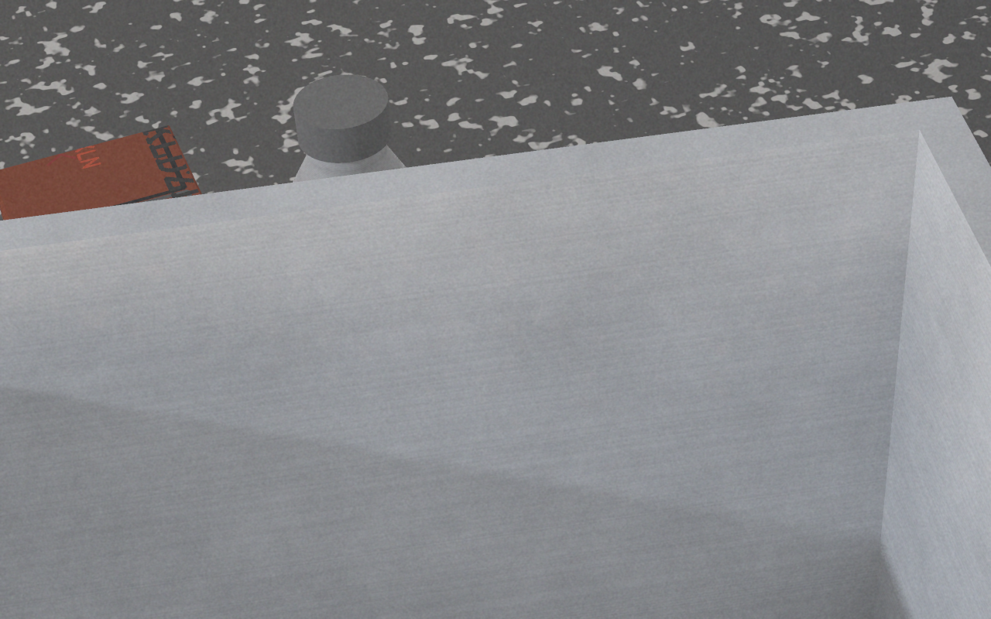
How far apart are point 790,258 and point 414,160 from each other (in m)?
0.375

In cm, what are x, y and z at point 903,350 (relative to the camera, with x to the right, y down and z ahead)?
(12.4, 1.2, 62.8)

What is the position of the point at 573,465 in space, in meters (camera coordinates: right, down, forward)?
(0.024, 0.049, 0.645)

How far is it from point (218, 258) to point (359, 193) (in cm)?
4.3

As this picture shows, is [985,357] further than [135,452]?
No

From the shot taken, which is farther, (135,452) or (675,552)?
(675,552)

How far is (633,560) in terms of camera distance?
67.7cm

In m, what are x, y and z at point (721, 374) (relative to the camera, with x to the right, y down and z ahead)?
(0.069, 0.020, 0.629)

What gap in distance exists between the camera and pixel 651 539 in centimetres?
67.2

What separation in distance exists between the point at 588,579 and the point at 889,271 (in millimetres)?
149

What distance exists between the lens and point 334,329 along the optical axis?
596 millimetres

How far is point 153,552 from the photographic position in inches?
25.33

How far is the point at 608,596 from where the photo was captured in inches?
27.04

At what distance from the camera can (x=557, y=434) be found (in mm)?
635

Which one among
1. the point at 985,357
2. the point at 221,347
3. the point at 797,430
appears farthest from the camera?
the point at 797,430

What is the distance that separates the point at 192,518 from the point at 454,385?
0.094m

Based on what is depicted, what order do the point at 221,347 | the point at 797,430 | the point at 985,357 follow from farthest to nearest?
1. the point at 797,430
2. the point at 221,347
3. the point at 985,357

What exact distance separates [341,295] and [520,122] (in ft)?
1.300

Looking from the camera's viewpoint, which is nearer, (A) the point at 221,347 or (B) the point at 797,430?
(A) the point at 221,347

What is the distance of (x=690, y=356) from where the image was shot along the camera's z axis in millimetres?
622

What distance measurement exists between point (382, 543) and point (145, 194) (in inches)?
5.60

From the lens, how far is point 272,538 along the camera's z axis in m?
0.647

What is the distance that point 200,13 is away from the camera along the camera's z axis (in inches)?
41.73
